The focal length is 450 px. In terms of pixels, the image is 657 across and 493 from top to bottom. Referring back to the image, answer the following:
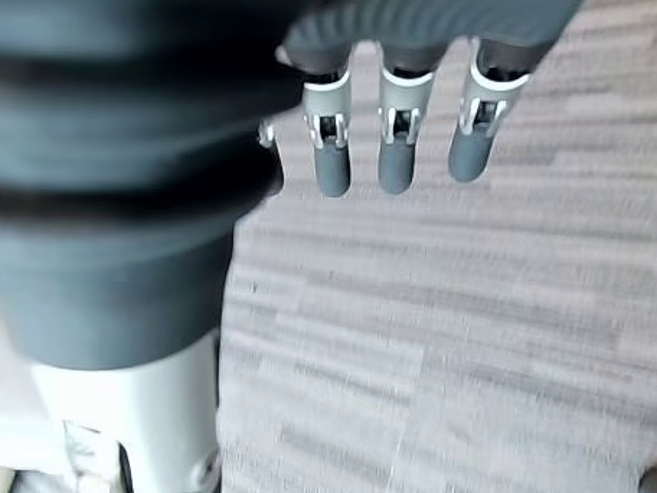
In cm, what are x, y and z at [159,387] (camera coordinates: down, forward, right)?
(2.1, 6.6, -2.5)

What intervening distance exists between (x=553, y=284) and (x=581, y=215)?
0.345 feet

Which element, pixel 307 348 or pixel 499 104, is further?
pixel 307 348

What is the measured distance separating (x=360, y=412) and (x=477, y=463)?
7.00 inches

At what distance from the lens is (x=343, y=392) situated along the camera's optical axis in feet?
2.343

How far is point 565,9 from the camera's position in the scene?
0.076m

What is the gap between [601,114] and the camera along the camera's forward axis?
0.692 m

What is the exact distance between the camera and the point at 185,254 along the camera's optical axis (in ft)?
0.196

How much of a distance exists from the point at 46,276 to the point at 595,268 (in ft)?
2.239

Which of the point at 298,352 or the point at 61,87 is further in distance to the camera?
the point at 298,352

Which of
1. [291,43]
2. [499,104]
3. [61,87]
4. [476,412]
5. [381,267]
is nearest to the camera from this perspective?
[61,87]

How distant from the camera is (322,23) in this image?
2.54 inches

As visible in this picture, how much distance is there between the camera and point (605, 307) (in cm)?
59.4

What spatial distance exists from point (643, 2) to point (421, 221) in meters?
0.456

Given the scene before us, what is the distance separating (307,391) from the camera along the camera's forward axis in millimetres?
745

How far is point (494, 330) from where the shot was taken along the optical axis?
25.42 inches

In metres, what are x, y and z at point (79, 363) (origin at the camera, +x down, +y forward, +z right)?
(0.016, 0.059, -0.033)

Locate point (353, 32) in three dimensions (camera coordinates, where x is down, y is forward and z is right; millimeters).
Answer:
(-31, 68, 4)

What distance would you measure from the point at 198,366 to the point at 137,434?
1.4 centimetres

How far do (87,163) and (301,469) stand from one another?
747mm

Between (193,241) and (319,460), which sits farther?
(319,460)

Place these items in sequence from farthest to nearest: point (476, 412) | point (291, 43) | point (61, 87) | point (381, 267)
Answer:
point (381, 267), point (476, 412), point (291, 43), point (61, 87)

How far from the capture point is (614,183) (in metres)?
0.645
